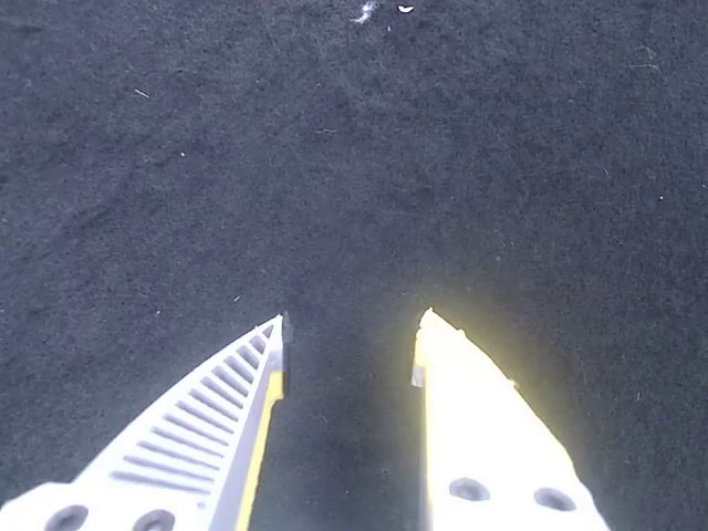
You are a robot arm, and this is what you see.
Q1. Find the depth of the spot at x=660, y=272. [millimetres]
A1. Around 206 mm

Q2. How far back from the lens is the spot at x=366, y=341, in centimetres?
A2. Around 18.2 cm

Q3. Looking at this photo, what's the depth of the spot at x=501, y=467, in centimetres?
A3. Around 8.0 cm

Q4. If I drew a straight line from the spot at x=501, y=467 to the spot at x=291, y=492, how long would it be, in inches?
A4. Around 4.3 in

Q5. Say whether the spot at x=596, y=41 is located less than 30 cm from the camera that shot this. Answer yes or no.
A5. Yes

